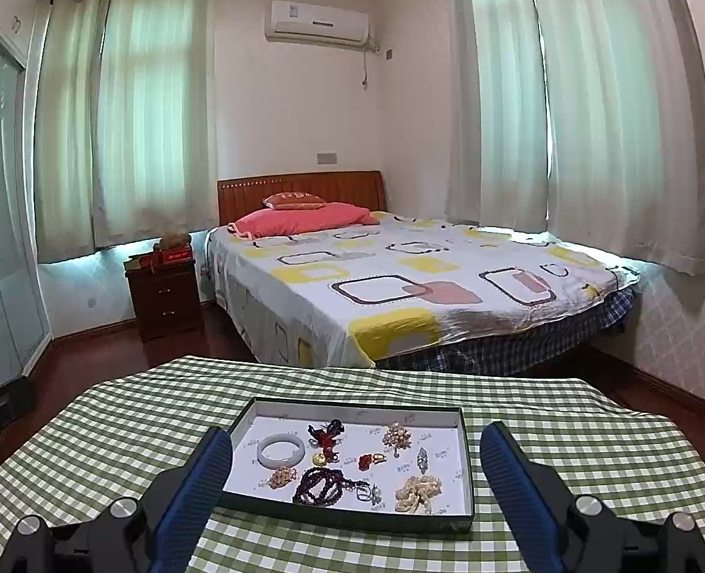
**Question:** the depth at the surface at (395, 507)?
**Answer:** 0.38m

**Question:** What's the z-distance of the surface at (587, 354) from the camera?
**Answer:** 1.65m

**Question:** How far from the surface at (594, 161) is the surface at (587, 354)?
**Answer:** 0.98m

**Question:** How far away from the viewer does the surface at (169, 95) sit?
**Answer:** 2.14m

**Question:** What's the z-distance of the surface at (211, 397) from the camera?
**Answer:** 0.63m

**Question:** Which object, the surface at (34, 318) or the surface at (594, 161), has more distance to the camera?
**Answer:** the surface at (34, 318)

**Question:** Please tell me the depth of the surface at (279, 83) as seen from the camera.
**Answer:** 2.61m

